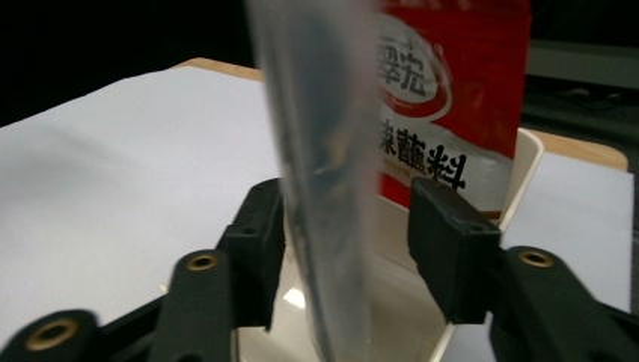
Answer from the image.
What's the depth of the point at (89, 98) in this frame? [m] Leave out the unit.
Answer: 0.572
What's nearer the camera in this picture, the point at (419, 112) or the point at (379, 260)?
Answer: point at (419, 112)
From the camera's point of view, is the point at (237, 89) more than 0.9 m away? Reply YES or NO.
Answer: NO
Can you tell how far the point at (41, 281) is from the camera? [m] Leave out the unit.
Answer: 0.279
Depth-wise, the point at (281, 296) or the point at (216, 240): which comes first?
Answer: point at (281, 296)
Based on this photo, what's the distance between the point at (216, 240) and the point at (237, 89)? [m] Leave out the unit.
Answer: 0.331
